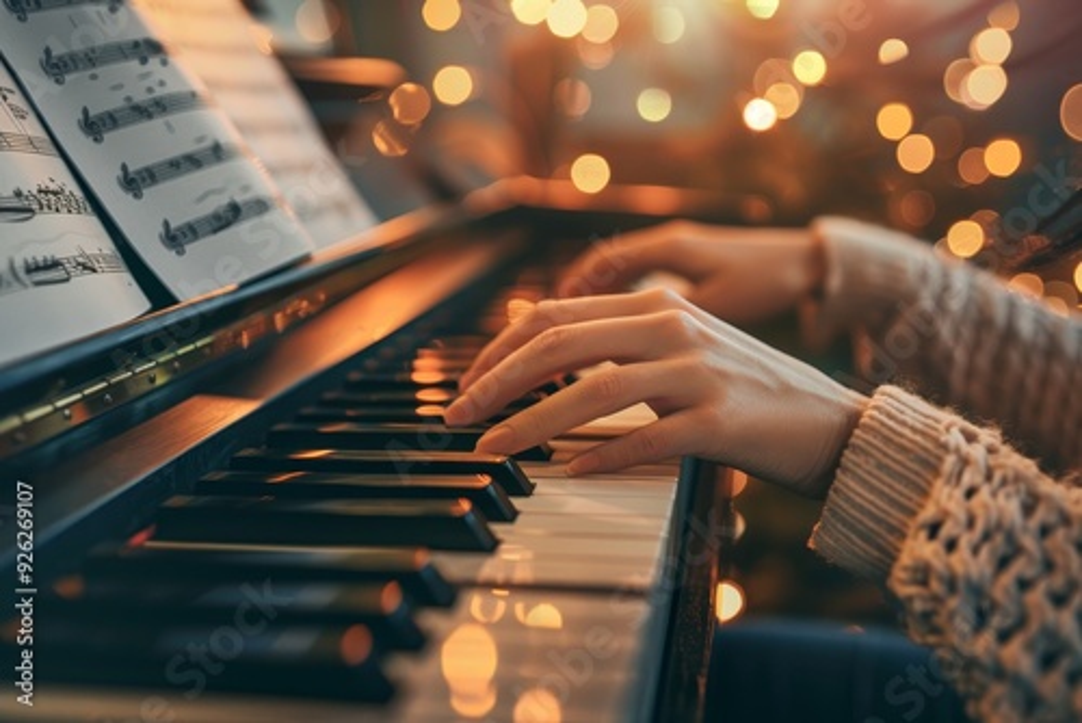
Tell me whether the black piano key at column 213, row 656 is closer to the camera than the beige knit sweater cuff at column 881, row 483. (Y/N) Y
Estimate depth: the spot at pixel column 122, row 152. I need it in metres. Around 0.531 metres
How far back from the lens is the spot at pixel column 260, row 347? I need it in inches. Around 22.4 inches
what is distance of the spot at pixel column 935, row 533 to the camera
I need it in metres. Around 0.496 metres
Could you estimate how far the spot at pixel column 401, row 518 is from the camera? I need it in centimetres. Around 46.3 centimetres
